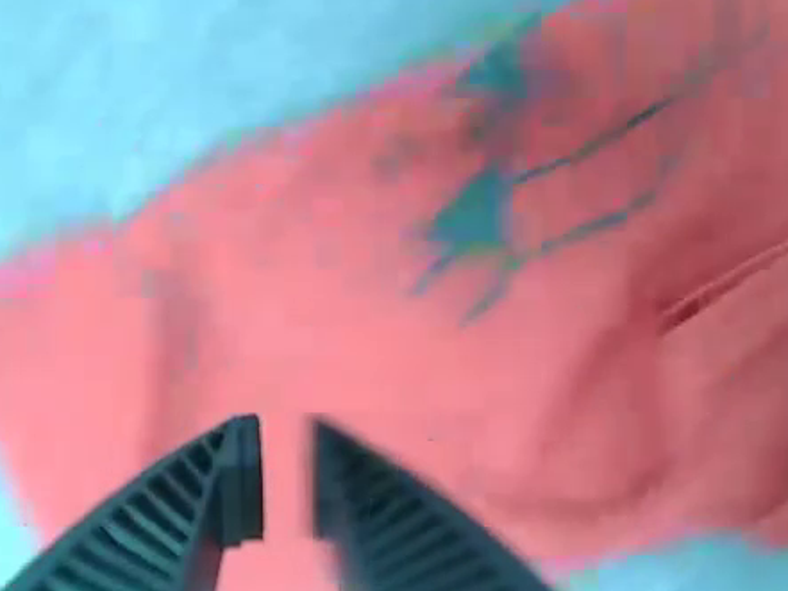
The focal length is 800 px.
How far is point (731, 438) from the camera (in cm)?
21.5
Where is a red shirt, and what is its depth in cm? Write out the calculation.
Position in the image: (545, 315)
Edges: (390, 81), (607, 553)
Size in pixels = sqrt((607 - 390)^2 + (553 - 81)^2) = 519 px
Actual size: about 14.7 cm
Depth = focal length * actual size / size in pixels = 800 * 14.7 / 519 = 22.7 cm
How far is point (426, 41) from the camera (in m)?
0.231
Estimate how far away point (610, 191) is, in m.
0.220
